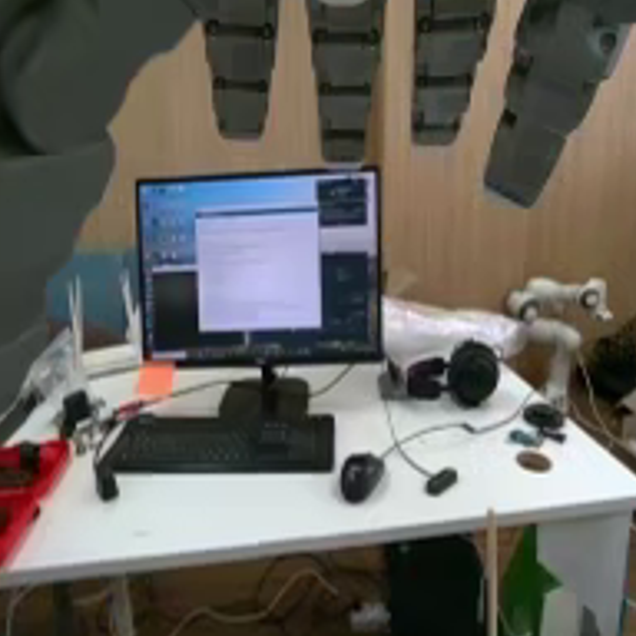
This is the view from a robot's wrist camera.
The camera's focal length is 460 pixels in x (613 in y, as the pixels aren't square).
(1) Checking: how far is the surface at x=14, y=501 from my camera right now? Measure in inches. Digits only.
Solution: 29.3
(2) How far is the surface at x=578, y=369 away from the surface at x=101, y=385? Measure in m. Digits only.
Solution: 2.881
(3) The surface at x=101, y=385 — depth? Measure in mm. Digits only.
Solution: 1198
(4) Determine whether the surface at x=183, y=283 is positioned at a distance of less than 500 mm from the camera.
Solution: No
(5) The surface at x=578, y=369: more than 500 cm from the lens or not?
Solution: No
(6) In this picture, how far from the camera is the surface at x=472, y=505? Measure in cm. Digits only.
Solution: 74.0
